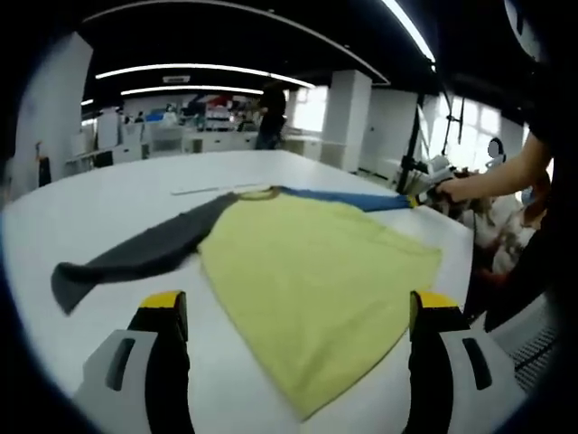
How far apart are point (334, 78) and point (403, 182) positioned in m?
4.37

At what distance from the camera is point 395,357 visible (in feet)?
0.43

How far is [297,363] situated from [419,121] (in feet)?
3.02

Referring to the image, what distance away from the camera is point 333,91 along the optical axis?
3.94 m

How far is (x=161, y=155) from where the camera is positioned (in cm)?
176.3

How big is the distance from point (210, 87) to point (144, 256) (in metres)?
6.09

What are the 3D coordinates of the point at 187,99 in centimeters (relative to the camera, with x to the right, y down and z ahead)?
(-323.7, -334.3, 424.8)

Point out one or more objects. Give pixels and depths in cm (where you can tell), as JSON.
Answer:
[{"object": "thin pale strip", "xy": [206, 190], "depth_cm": 45.9}, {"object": "white table", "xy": [108, 209]}]

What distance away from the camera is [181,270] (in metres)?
0.21

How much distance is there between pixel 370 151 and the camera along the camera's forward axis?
4.61 meters

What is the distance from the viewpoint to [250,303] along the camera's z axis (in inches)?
7.34

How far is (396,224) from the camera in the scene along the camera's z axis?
0.42m

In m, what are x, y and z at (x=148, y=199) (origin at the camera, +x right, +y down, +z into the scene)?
(-0.367, -0.034, 0.369)

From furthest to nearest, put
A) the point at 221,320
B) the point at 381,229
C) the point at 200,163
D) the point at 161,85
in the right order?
1. the point at 161,85
2. the point at 200,163
3. the point at 381,229
4. the point at 221,320

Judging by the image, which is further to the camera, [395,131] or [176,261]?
[395,131]

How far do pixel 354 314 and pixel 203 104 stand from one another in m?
6.19

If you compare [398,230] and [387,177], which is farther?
[387,177]

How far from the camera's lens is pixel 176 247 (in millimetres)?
238
